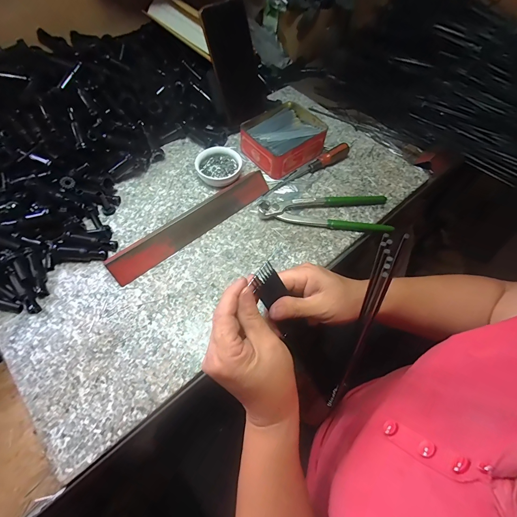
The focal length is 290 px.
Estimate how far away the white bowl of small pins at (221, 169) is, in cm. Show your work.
Opposite edges: (194, 165), (242, 165)
True size parallel to the image plane ≈ 7.7 cm
Apparent size = 242 - 194 = 48 px
Depth = focal length × true size / apparent size = 290 × 7.7 / 48 = 46.5 cm
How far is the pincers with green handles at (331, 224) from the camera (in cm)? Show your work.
Opposite edges: (258, 204), (385, 203)
True size parallel to the image plane ≈ 19.3 cm
Apparent size = √((385 - 258)² + (204 - 203)²) = 127 px
Depth = focal length × true size / apparent size = 290 × 19.3 / 127 = 44.1 cm
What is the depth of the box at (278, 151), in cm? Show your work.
Opposite edges: (248, 158), (318, 117)
True size parallel to the image plane ≈ 13.9 cm
Apparent size = √((318 - 248)² + (158 - 117)²) = 81 px
Depth = focal length × true size / apparent size = 290 × 13.9 / 81 = 49.8 cm
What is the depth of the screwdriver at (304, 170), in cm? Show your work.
Opposite edges: (262, 194), (349, 151)
True size parallel to the image plane ≈ 15.9 cm
Apparent size = √((349 - 262)² + (194 - 151)²) = 97 px
Depth = focal length × true size / apparent size = 290 × 15.9 / 97 = 47.5 cm
